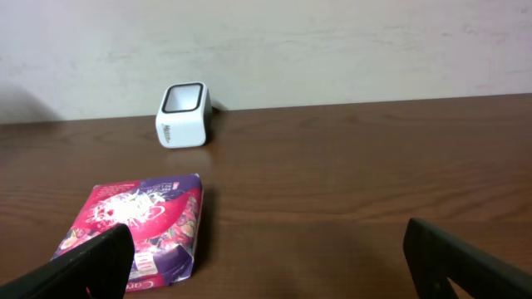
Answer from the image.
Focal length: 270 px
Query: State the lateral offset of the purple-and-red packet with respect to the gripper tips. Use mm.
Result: Left by 115 millimeters.
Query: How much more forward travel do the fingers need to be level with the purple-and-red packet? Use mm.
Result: 155 millimeters.
